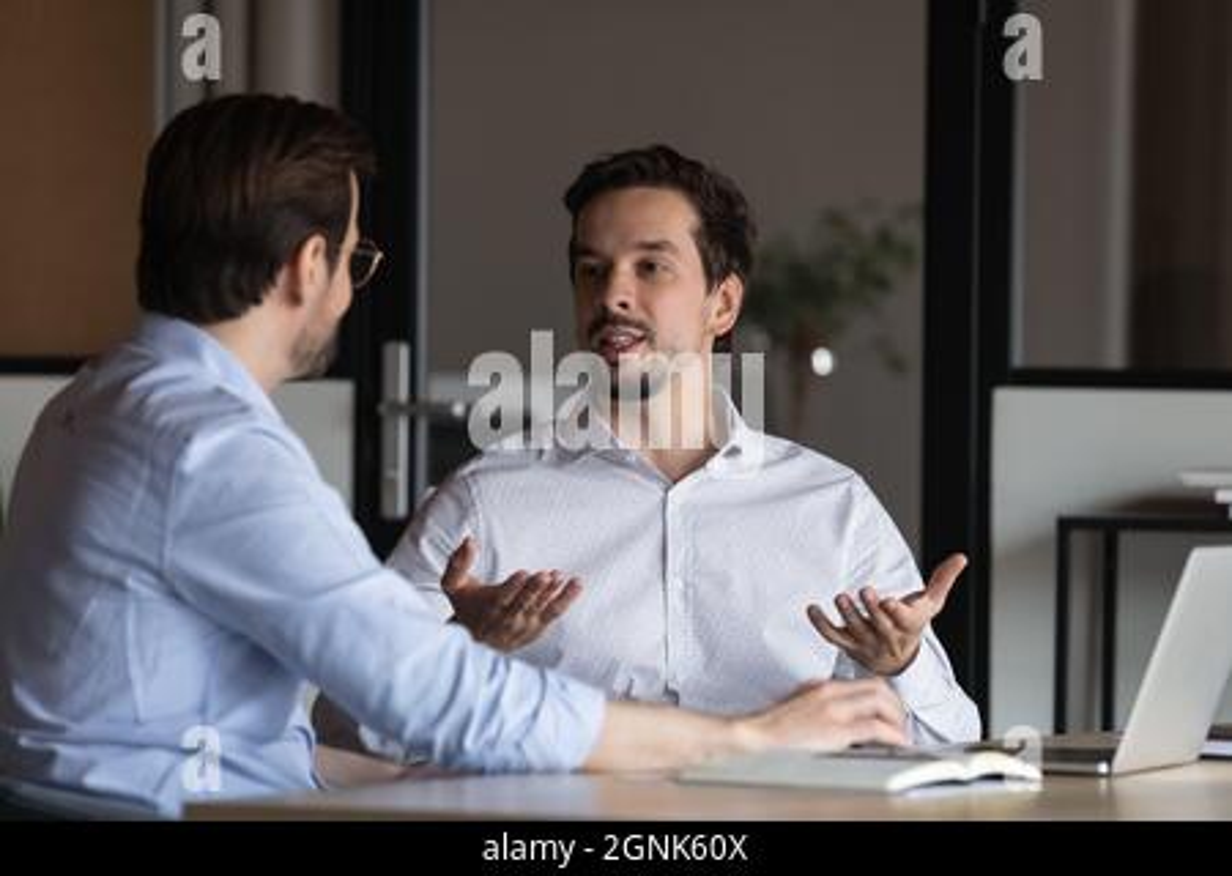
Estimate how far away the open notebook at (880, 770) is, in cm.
314.8
